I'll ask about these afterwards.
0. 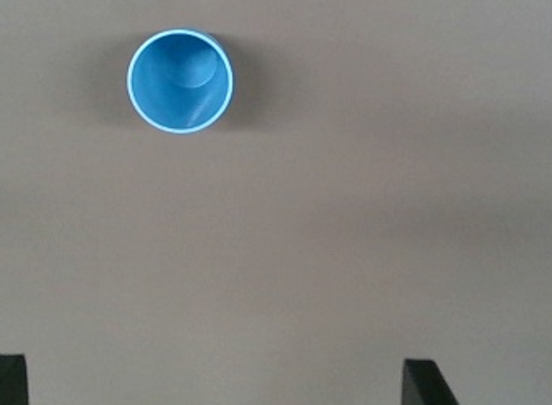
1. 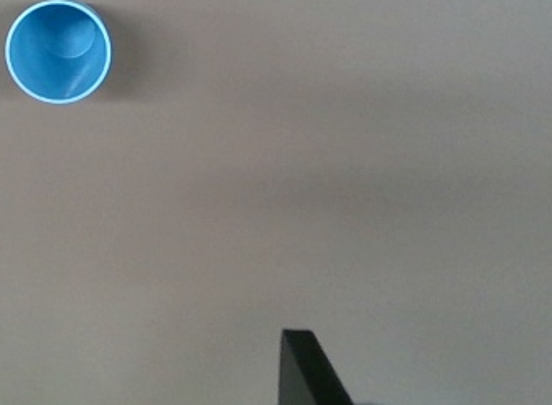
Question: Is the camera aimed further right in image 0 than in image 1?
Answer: no

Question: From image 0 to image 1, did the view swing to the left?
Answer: no

